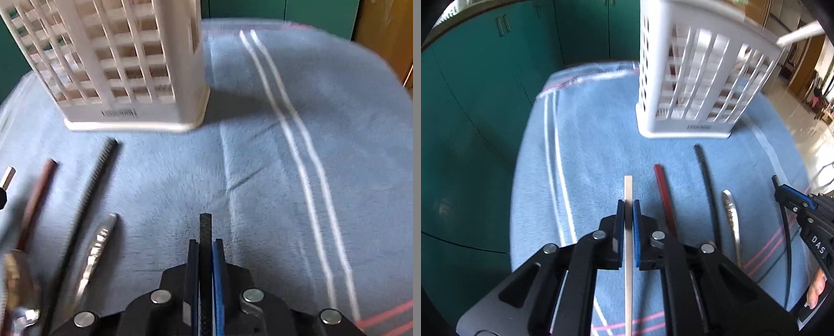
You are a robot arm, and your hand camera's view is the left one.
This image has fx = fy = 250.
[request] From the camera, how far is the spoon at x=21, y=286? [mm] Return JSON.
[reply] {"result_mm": 117}
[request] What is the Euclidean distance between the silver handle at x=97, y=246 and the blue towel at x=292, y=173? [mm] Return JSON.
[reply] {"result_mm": 143}
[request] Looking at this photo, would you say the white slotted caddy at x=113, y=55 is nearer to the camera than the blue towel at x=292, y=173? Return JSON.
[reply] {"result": true}
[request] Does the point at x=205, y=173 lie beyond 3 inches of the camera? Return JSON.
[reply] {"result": true}
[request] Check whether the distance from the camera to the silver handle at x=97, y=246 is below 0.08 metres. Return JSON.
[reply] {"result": false}
